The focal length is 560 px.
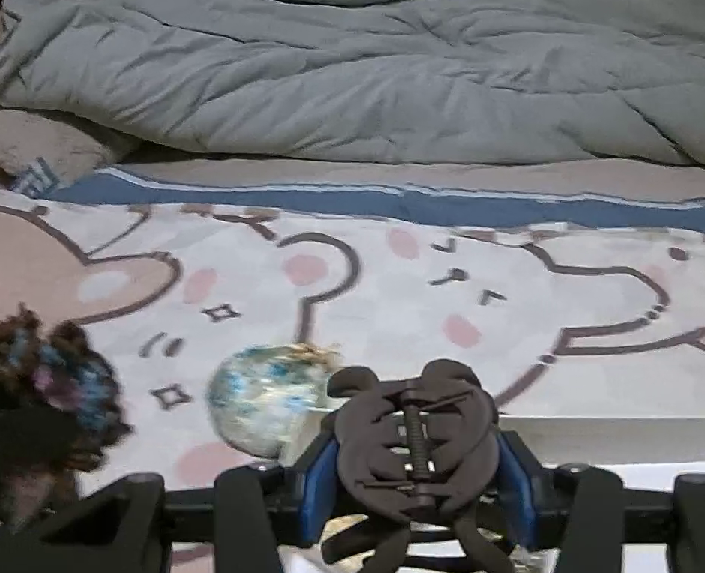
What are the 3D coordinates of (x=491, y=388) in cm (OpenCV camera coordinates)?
(11.0, 8.1, 42.8)

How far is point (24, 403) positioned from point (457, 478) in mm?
131

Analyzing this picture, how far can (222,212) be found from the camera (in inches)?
24.57

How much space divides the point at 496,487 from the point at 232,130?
2.376 feet

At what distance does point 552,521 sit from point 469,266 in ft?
1.54

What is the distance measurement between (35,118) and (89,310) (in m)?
0.41

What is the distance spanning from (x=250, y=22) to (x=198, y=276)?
20.31 inches

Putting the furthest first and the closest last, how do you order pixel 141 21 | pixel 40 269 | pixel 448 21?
pixel 448 21
pixel 141 21
pixel 40 269

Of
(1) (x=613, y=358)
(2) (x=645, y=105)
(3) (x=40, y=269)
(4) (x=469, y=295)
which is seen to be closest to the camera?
(1) (x=613, y=358)

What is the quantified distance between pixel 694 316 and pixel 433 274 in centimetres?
26.0

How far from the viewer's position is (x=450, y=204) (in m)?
0.65

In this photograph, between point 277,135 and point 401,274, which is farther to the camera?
point 277,135

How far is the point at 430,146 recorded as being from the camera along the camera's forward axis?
0.74m

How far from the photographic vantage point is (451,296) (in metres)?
0.52

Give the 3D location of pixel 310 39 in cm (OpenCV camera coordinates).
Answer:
(-7.5, -39.3, 83.1)

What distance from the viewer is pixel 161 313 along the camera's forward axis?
518 mm

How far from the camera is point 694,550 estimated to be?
5.8cm

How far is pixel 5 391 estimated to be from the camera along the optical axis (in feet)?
0.48

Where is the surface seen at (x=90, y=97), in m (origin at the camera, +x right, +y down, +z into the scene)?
(-0.389, -0.274, 0.721)

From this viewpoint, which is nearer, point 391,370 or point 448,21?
point 391,370

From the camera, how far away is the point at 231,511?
80mm

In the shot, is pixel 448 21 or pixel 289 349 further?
pixel 448 21

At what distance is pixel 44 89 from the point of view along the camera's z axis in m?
0.71
